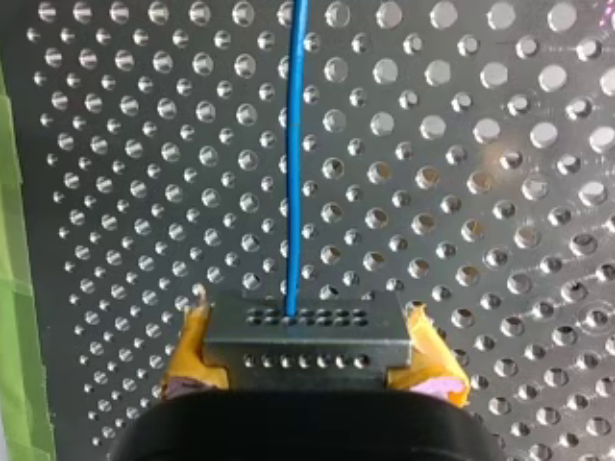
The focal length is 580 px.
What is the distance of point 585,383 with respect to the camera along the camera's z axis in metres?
0.243

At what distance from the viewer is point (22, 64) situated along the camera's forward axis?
284 millimetres

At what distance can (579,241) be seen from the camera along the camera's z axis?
0.741 ft

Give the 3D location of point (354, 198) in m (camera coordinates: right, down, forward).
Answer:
(0.020, -0.014, 0.251)

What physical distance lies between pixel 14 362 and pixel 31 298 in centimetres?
5.5

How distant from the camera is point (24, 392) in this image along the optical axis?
372 millimetres

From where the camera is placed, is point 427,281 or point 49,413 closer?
point 427,281

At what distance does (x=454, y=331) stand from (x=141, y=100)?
17.6cm

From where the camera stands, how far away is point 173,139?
270mm

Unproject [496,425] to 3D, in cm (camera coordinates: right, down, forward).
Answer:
(8.6, 8.9, 26.3)

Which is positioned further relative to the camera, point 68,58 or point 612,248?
point 68,58

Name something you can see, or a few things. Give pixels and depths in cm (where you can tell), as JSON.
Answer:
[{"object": "grey connector", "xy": [302, 339]}, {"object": "perforated bench", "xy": [512, 193], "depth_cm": 22.7}, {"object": "blue cable", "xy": [296, 145]}]

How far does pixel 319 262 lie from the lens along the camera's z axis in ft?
0.871

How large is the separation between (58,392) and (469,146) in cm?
28.9

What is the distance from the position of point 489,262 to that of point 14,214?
25.2cm

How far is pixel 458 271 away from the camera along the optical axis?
245 millimetres

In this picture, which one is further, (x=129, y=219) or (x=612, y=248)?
(x=129, y=219)

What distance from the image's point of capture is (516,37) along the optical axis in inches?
8.23
